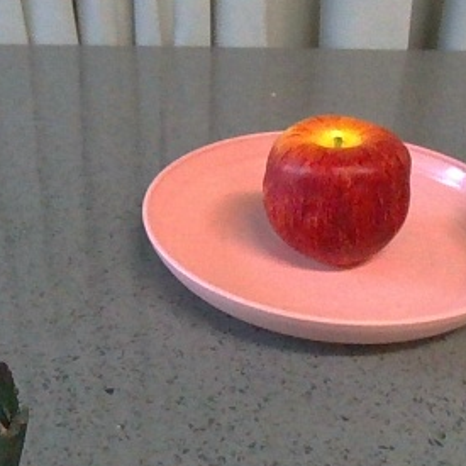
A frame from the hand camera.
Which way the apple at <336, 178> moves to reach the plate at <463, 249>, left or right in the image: right.
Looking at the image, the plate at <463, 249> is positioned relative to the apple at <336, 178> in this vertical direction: down.
